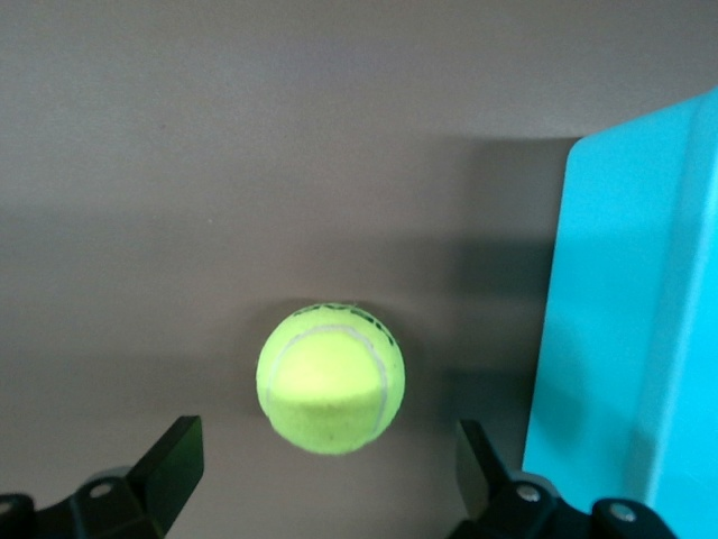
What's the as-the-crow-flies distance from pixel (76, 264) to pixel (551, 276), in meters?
0.24 meters
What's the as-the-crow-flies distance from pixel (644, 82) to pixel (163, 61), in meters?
0.23 meters
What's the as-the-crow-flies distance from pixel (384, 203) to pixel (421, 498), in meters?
0.17 meters
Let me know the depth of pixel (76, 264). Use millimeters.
212 millimeters
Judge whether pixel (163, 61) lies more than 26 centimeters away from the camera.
no
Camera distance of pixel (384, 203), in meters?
0.22 meters
